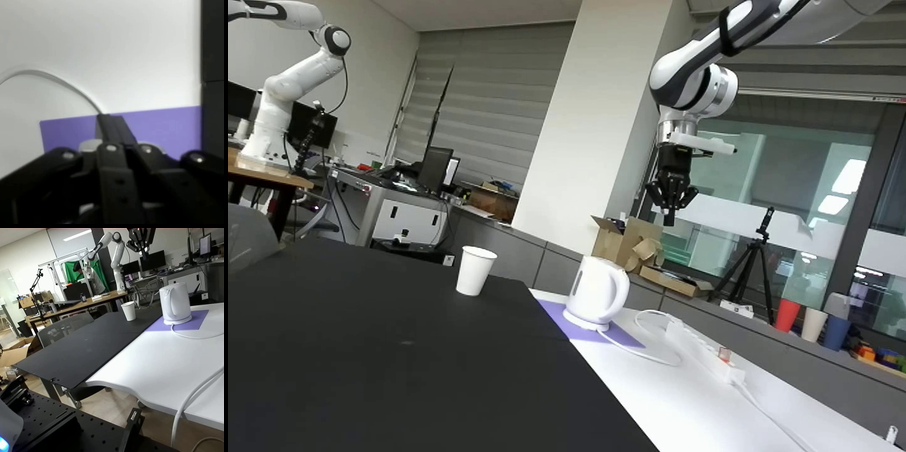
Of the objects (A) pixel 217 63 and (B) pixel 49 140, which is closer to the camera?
(A) pixel 217 63

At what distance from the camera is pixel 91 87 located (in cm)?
49.0

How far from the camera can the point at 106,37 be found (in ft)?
1.544

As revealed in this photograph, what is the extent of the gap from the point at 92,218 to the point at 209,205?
33mm

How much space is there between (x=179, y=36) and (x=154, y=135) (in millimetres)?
155

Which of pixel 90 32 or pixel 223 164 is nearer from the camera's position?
pixel 223 164

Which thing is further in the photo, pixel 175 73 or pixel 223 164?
pixel 175 73

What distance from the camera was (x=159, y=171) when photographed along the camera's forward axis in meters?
0.112

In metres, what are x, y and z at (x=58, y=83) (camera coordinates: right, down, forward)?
(-0.085, -0.046, 0.488)

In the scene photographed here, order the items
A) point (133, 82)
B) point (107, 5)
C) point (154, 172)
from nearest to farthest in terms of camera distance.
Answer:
1. point (154, 172)
2. point (107, 5)
3. point (133, 82)

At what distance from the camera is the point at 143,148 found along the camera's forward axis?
132mm

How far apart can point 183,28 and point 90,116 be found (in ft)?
0.621

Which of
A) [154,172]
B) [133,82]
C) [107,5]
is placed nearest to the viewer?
[154,172]

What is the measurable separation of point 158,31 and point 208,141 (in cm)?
18.4

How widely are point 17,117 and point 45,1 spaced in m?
0.193

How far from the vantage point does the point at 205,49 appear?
47.2 cm

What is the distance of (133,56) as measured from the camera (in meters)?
0.478

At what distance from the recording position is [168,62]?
1.574 ft

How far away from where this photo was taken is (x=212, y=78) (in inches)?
19.00

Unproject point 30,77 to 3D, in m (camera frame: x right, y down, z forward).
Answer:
(-0.132, -0.056, 0.486)

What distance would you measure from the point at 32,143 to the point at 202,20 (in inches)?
12.69

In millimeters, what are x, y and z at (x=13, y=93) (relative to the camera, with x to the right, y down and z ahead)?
(-162, -31, 493)

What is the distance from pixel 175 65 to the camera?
1.578 ft
